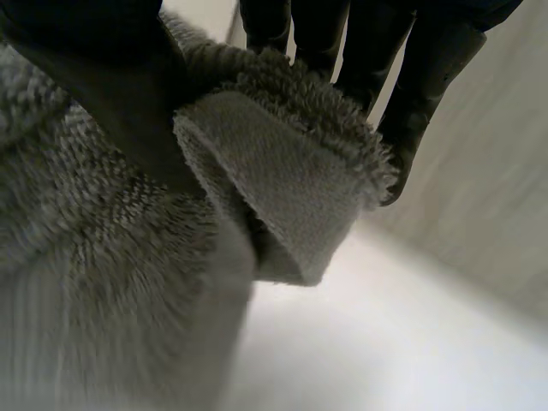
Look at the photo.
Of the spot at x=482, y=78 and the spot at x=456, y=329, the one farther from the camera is the spot at x=482, y=78.
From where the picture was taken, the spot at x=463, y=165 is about 526 millimetres away.
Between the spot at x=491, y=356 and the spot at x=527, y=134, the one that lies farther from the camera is the spot at x=527, y=134.
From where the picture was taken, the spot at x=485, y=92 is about 503 millimetres away.
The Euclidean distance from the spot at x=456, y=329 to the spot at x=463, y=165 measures 259 millimetres.
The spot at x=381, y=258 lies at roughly 526 millimetres from the camera.
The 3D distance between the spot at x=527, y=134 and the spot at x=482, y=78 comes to 106 millimetres.
